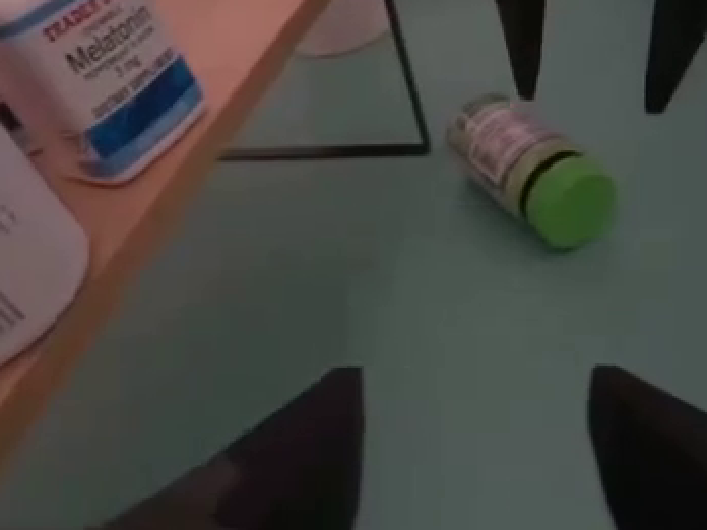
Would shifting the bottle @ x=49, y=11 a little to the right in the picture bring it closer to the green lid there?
yes
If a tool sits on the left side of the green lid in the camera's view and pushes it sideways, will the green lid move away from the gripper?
yes
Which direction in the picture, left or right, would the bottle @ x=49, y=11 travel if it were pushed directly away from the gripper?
left
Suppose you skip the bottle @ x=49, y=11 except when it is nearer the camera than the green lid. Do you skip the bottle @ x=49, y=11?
no
